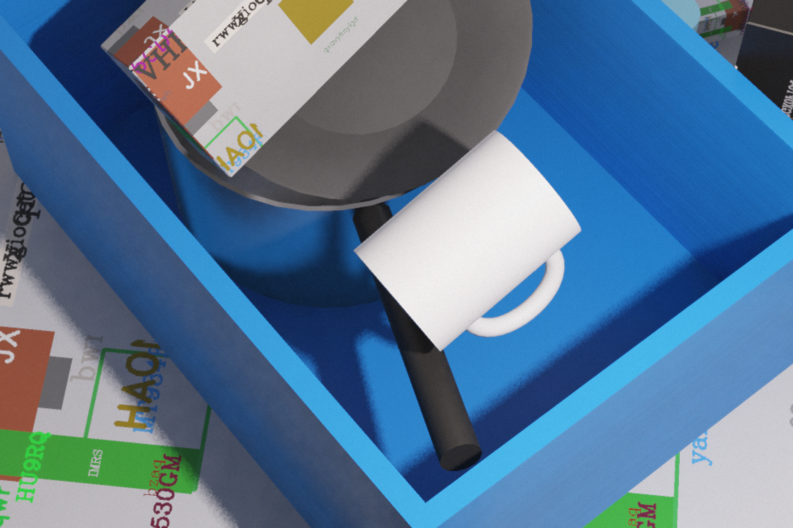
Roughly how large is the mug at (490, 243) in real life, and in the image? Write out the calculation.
Actual span ≈ 9.2 cm
Edge pixels: (408, 314), (553, 190)
Span in the image = √((553 - 408)² + (314 - 190)²) = 191 px
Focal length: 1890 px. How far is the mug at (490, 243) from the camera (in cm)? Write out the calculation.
Distance from the camera = focal length × actual span / span in the image = 1890 × 9.2 / 191 = 91.0 cm
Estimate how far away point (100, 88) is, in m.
1.151
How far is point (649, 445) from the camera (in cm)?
102.5
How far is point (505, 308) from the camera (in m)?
1.124
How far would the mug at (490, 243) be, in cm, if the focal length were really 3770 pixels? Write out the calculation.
Distance from the camera = focal length × actual span / span in the image = 3770 × 9.2 / 191 = 181.6 cm
